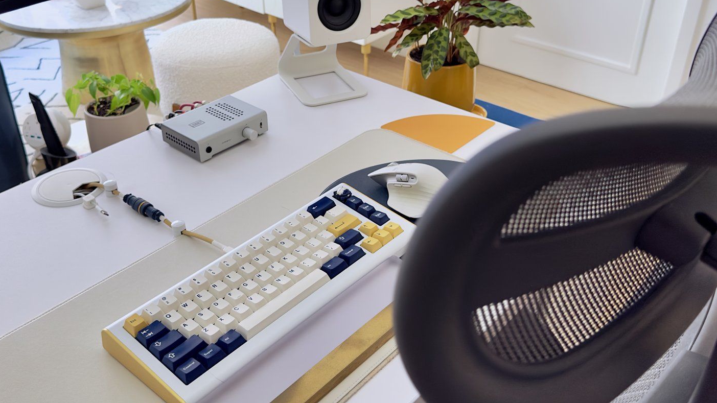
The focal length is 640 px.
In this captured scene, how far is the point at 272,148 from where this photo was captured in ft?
3.12

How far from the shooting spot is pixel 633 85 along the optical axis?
250cm

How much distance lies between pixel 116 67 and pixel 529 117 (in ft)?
4.96

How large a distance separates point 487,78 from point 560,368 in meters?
2.63

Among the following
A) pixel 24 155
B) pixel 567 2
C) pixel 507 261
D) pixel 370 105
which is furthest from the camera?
pixel 567 2

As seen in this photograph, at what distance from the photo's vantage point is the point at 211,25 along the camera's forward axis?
7.40 ft

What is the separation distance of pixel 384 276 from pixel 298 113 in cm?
44

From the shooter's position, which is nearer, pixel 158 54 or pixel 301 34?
pixel 301 34

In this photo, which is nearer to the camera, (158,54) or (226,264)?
(226,264)

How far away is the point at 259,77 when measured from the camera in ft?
7.02

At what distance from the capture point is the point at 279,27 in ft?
10.8

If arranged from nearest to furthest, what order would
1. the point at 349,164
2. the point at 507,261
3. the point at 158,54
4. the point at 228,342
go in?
the point at 507,261 → the point at 228,342 → the point at 349,164 → the point at 158,54

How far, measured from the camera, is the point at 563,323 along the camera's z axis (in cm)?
26

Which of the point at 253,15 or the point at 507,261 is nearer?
the point at 507,261

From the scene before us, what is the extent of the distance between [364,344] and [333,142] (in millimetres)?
413

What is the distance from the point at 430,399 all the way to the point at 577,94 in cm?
264

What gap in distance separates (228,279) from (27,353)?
0.67 ft

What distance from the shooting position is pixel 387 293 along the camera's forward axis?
2.20 ft

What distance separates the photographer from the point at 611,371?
0.28m

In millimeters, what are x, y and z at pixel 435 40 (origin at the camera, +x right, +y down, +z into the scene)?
(136, -285, 1140)

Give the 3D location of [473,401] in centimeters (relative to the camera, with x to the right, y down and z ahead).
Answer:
(4, 7, 24)

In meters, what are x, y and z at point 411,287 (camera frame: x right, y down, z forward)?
(0.02, 0.03, 0.20)

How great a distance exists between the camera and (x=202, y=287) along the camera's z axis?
0.63 metres
